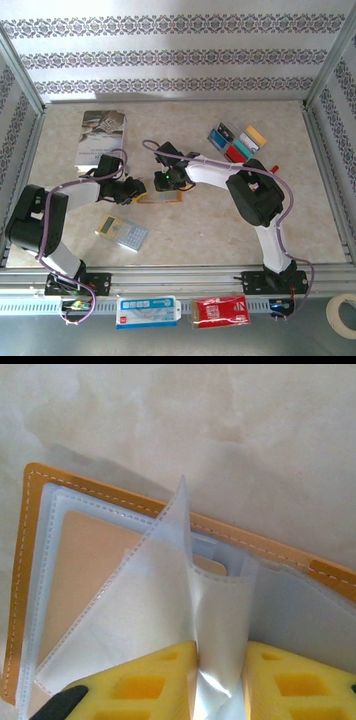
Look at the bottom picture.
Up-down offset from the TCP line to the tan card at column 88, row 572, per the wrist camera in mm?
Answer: 19 mm up
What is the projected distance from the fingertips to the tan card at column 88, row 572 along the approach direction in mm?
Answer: 19 mm
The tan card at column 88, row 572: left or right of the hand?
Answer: left
